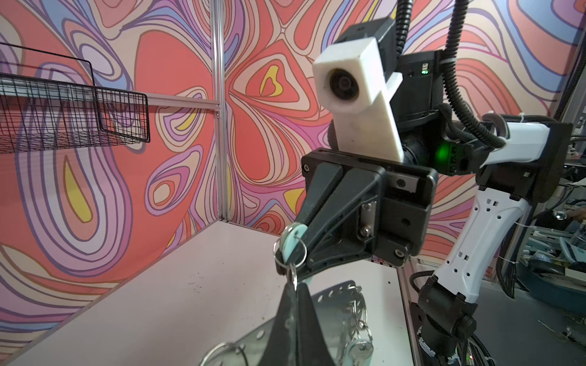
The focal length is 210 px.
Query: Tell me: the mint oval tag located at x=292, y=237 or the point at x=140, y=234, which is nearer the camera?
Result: mint oval tag located at x=292, y=237
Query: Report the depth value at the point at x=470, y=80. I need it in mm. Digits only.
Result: 553
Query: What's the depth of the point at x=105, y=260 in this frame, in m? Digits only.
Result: 0.532
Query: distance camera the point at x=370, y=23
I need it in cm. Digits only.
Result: 11.6
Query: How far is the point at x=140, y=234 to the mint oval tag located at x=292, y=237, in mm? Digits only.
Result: 684
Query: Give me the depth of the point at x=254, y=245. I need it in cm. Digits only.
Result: 74.1
